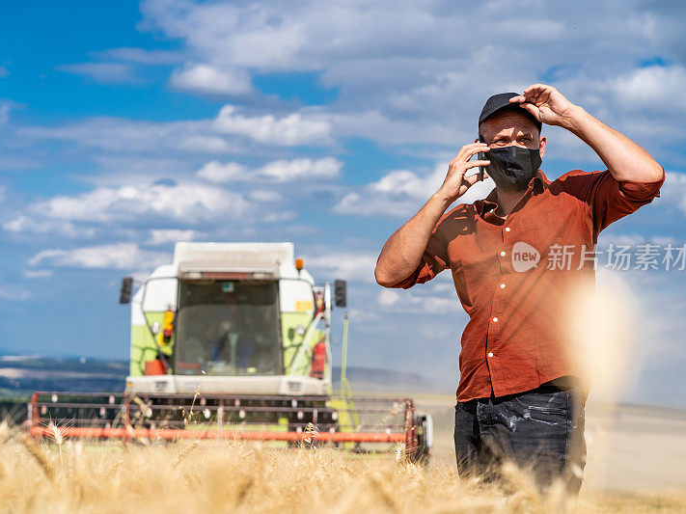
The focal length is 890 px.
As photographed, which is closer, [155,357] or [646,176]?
[646,176]

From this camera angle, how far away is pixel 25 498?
260cm

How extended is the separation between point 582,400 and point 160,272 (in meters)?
11.6

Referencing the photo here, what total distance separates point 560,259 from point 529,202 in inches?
12.9

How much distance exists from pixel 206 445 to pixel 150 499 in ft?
5.37

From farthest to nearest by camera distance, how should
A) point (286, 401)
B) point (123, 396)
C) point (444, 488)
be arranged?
point (286, 401) → point (123, 396) → point (444, 488)

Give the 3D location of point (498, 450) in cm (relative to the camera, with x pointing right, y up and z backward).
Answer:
(61, -76, -347)

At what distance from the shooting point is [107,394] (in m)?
11.0

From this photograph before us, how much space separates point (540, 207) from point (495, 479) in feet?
3.70

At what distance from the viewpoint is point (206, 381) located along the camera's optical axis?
1343 cm

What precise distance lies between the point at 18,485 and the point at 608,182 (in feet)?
7.99

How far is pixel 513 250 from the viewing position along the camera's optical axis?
12.0 feet

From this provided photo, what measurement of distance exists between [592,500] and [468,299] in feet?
3.17

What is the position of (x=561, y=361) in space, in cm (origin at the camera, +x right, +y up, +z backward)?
(85, -41, -346)

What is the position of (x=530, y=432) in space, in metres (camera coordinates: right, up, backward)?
(0.72, -0.68, -3.44)

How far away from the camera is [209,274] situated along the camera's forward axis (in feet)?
45.6

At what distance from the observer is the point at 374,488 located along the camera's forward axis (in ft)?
8.21

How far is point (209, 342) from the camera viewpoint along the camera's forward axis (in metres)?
14.1

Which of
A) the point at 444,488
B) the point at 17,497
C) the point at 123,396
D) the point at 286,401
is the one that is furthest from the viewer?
the point at 286,401

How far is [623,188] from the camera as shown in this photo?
11.3 feet

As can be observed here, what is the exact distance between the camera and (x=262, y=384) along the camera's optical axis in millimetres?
13636
